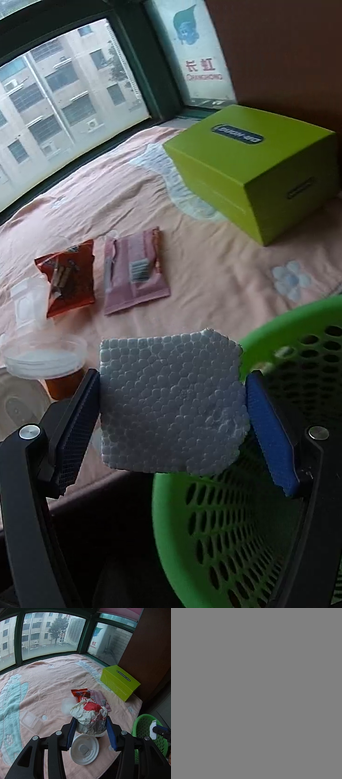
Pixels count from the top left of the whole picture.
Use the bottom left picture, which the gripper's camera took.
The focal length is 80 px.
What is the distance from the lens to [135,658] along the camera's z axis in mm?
394

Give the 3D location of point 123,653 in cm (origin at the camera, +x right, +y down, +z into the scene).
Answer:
(24.2, -26.3, 43.7)

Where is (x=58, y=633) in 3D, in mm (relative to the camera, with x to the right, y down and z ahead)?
(-228, -502, 509)

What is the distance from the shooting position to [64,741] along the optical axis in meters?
0.066

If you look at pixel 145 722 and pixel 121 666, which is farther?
pixel 121 666

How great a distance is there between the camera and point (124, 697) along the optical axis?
1.278 feet

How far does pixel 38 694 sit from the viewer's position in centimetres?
30.3

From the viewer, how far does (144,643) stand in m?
0.308

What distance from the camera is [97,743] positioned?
0.207 m

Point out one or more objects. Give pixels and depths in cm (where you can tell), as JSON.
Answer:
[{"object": "basket", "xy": [142, 726], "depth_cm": 35.7}, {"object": "foam block", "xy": [152, 734], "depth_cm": 14.9}, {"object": "pink towel", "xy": [38, 681], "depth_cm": 35.9}, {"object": "white lid", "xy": [84, 750], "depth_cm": 18.5}, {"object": "clear box", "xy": [67, 705]}, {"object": "green tissue box", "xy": [118, 681], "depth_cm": 38.6}]

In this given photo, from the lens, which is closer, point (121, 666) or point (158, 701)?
point (121, 666)

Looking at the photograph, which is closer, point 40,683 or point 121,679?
point 40,683

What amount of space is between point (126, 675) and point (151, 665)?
182 millimetres

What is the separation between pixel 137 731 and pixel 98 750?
333 millimetres

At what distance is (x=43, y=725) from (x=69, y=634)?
73.2cm

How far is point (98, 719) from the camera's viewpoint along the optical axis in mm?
109

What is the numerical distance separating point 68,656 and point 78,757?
0.715 metres

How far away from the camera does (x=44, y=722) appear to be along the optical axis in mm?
234
